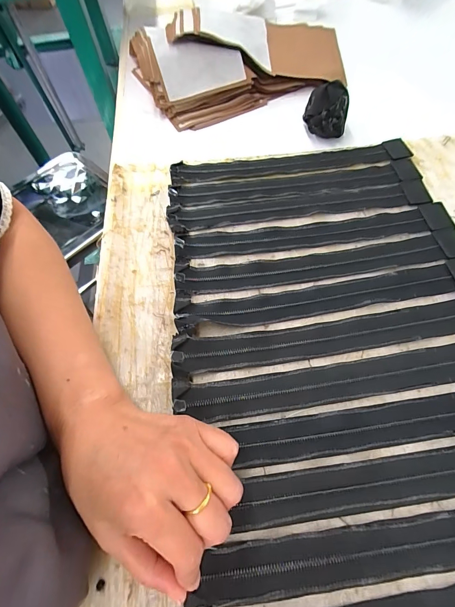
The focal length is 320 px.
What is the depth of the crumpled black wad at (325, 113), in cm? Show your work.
Edge pixels: (327, 82), (327, 139)
Actual span: about 7.1 cm
Span in the image = 139 - 82 = 57 px
Depth = focal length * actual span / span in the image = 320 * 7.1 / 57 = 39.9 cm
